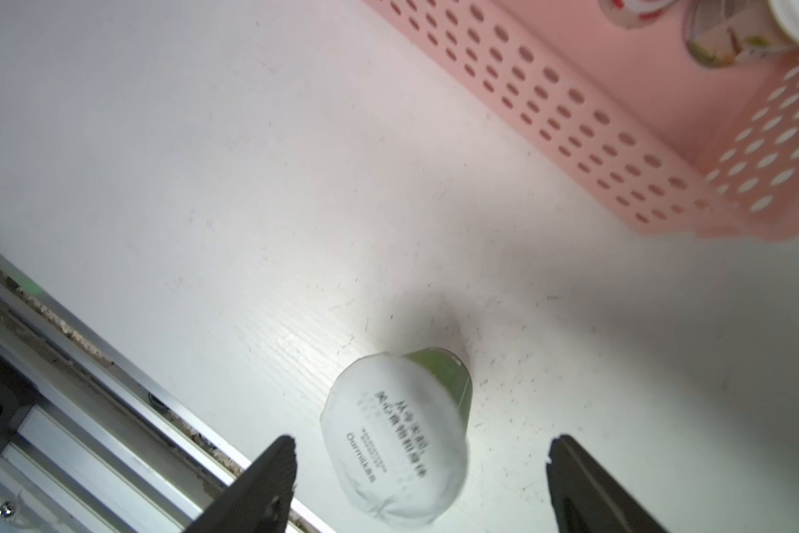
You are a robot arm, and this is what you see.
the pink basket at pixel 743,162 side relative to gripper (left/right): right
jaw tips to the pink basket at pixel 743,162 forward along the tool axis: 12.1 centimetres
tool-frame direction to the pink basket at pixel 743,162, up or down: up
